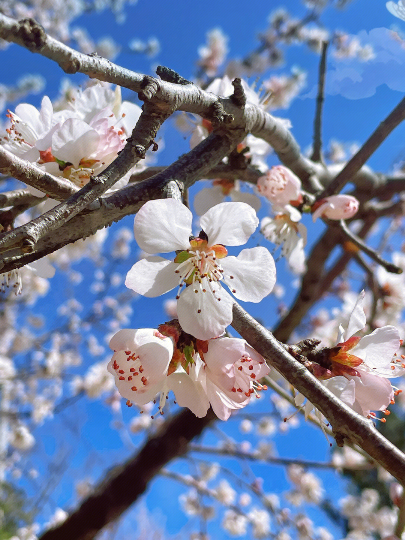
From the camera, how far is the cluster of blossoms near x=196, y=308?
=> about 0.102 metres
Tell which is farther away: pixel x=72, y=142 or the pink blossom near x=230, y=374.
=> pixel x=72, y=142
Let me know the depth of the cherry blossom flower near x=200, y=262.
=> about 0.114 metres
